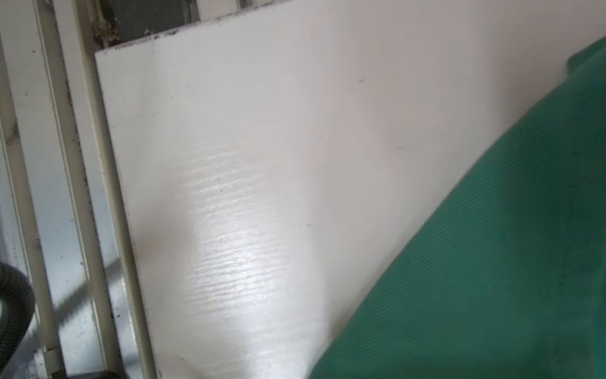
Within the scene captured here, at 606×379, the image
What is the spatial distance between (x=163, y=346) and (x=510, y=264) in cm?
16.0

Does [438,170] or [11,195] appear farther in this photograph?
[11,195]

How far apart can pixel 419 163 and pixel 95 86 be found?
6.12 inches

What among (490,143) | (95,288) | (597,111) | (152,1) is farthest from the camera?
(152,1)

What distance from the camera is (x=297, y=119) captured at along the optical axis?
0.549 ft

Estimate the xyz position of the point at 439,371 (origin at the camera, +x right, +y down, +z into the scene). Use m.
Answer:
(0.059, 0.073, 0.147)

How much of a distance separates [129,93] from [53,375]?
0.431 ft

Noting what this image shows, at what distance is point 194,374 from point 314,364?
57mm

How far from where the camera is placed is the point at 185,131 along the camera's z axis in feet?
0.577

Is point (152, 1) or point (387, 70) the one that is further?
point (152, 1)

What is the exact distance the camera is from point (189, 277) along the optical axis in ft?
0.562

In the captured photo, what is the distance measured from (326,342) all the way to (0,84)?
193 millimetres

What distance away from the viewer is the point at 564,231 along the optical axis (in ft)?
0.455

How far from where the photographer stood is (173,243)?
0.174 m

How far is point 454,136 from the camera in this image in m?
0.155

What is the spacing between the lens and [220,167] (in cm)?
17.2

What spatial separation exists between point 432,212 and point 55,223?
0.175m

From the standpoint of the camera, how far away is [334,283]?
16.0 centimetres

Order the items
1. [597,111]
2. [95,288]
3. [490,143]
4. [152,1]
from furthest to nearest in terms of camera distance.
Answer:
[152,1] → [95,288] → [490,143] → [597,111]

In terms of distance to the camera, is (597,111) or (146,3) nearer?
(597,111)

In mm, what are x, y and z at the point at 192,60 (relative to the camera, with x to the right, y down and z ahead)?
(-50, -54, 177)

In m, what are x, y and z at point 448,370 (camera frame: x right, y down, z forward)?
(0.063, 0.073, 0.146)

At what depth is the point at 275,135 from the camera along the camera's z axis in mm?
169
